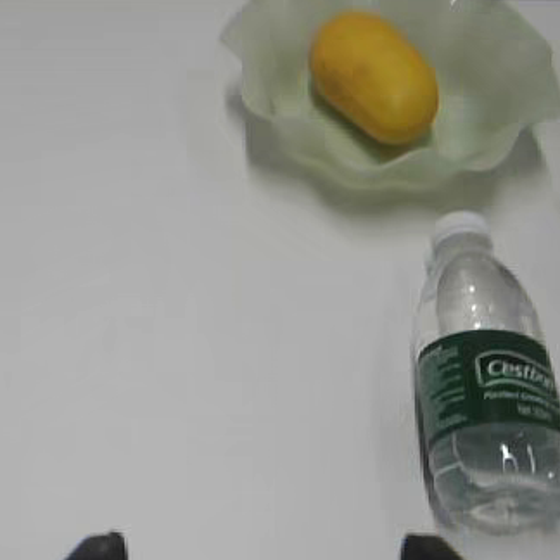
- The bottle width (millimetres)? Number only.
= 59
- depth from camera for the bottle
I need it in millimetres. Number only.
= 354
